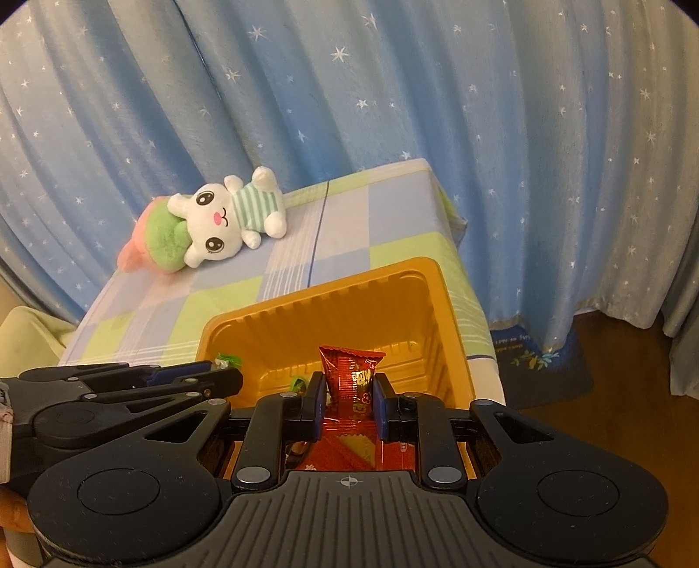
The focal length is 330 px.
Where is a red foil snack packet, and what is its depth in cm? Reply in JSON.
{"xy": [348, 369], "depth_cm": 14.4}
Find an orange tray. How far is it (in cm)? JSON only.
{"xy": [396, 310], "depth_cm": 26.7}
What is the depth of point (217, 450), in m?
0.074
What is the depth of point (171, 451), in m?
0.060
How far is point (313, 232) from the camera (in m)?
0.467
